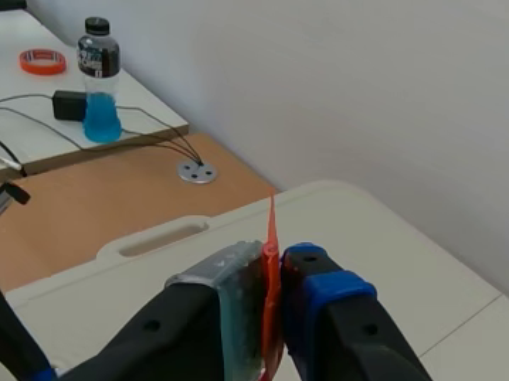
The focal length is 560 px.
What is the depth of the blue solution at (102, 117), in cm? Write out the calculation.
Physical span: about 9.1 cm
Opposite edges: (102, 94), (102, 142)
Apparent span = 142 - 94 = 48 px
Distance = focal length * physical span / apparent span = 560 * 9.1 / 48 = 106.2 cm
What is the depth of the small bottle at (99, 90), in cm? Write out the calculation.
Physical span: about 23.0 cm
Opposite edges: (98, 17), (100, 142)
Apparent span = sqrt((100 - 98)^2 + (142 - 17)^2) = 125 px
Distance = focal length * physical span / apparent span = 560 * 23.0 / 125 = 103.0 cm
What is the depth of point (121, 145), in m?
1.08
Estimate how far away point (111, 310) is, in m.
0.50
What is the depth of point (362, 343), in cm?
8.8
